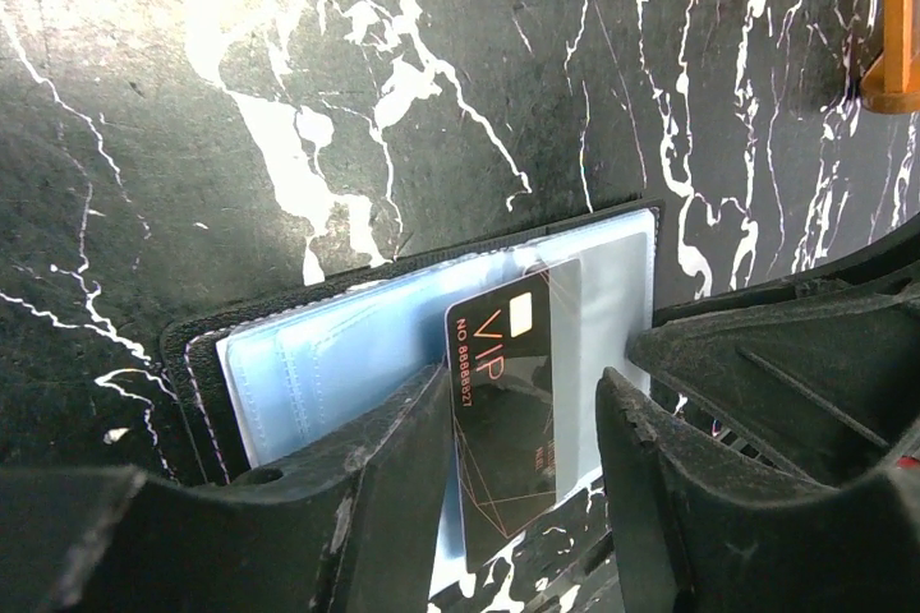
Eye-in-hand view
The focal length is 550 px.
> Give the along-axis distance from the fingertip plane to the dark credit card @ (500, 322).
Approximately 1.1 cm.
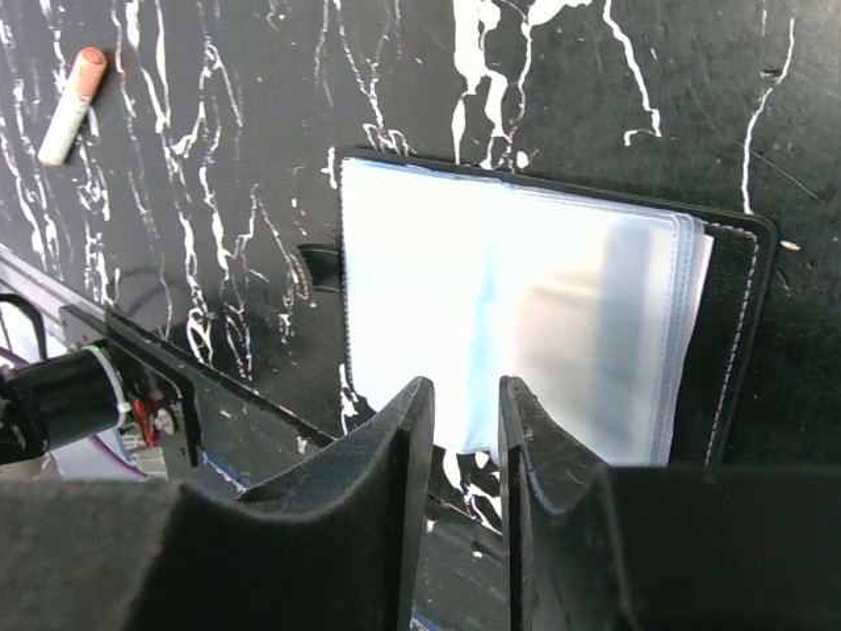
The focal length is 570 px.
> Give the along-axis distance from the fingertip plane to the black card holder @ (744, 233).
Approximately 2.5 cm.
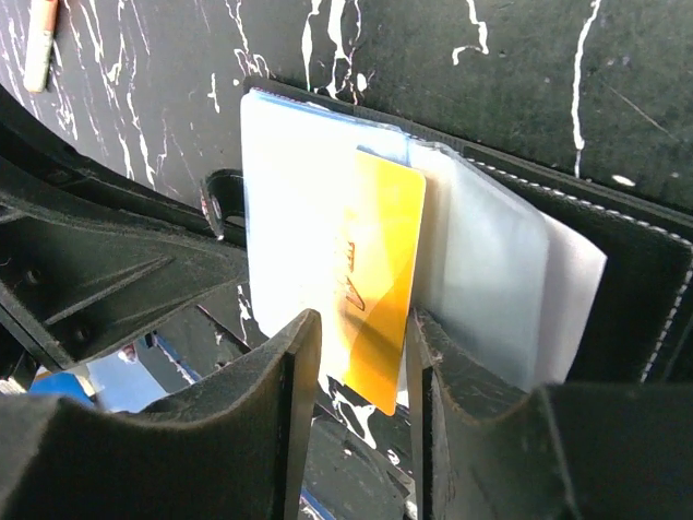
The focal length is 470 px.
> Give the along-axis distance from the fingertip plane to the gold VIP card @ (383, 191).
Approximately 1.8 cm.
